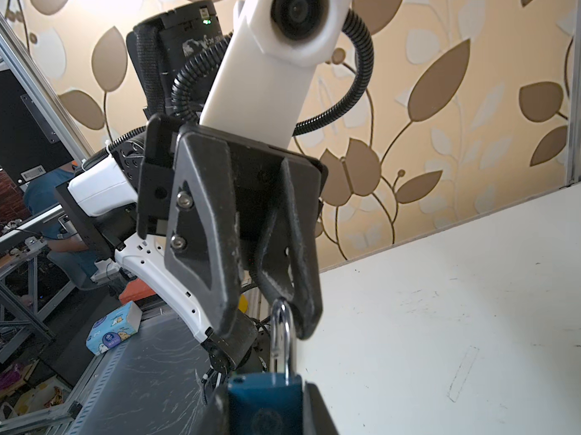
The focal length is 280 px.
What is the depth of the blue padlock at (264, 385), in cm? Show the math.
True span ≈ 2.4 cm
Opposite edges: (228, 385), (302, 385)
Apparent span = 302 − 228 = 74 px
Depth = focal length × true span ÷ apparent span = 280 × 2.4 ÷ 74 = 9.1 cm
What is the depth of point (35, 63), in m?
0.595
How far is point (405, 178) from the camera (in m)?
0.670
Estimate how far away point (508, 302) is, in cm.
45.1
